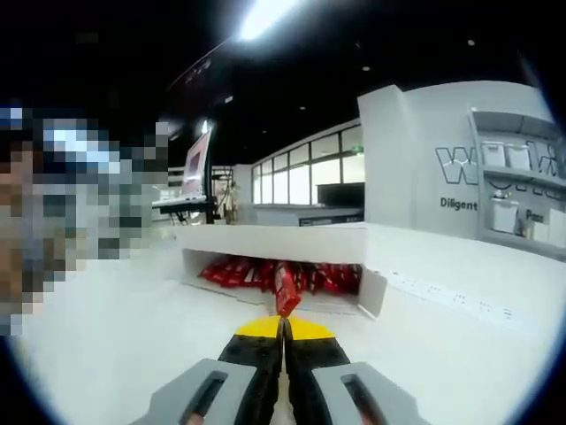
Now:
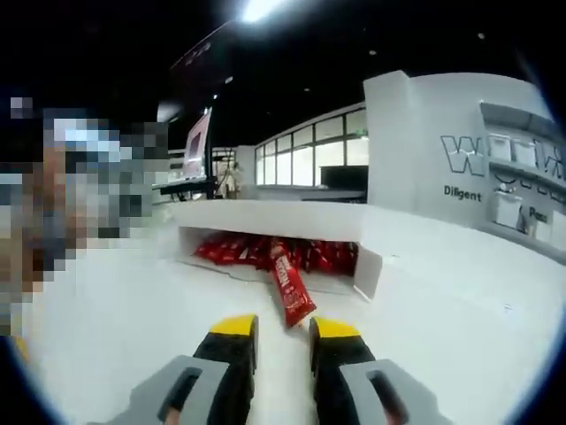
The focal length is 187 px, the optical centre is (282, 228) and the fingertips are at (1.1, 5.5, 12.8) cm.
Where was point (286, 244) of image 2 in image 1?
[290, 267]
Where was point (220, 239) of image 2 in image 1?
[225, 262]
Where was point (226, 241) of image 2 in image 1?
[231, 264]
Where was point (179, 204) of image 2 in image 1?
[179, 224]
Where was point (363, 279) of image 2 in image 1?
[367, 298]
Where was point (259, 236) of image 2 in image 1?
[264, 259]
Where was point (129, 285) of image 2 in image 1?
[134, 306]
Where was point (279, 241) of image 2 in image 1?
[283, 264]
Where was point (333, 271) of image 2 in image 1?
[338, 292]
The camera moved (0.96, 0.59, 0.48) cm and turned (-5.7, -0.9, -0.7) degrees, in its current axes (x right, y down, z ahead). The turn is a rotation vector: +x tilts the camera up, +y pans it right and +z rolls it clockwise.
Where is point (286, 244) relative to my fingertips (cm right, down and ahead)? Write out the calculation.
Match in image 1: (290, 267)
Lens distortion: small
Corrected for the turn = (290, 267) rotated by (5.7, 0.9, 0.7) degrees = (292, 248)
Shift in x = 292 − 286 = 6 px, too small to triangulate
Estimated depth ≈ 21.5 cm
Right of the camera = (x − centre x) × depth ÷ focal length = (286 − 282) × 21.5 ÷ 187 = 0.5 cm
Down from the camera = (y − centre y) × depth ÷ focal length = (244 − 228) × 21.5 ÷ 187 = 1.8 cm
From the fingertips = (right, down, depth) − fingertips = (0.5, 1.8, 21.5) − (1.1, 5.5, 12.8) = (-0.6, -3.7, 8.7) cm
Between the fingers? no
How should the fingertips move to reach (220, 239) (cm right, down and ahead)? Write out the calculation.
Match in image 1: (225, 262)
Lens distortion: small
Corrected for the turn = (225, 262) rotated by (5.7, 0.9, 0.7) degrees = (229, 242)
Shift in x = 229 − 220 = 9 px, too small to triangulate
Estimated depth ≈ 27.2 cm
Right of the camera ≈ -9.4 cm
Down from the camera ≈ 1.7 cm
From the fingertips = (right, down, depth) − fingertips = (-9.4, 1.7, 27.2) − (1.1, 5.5, 12.8) = (-10.5, -3.8, 14.4) cm
Between the fingers? no
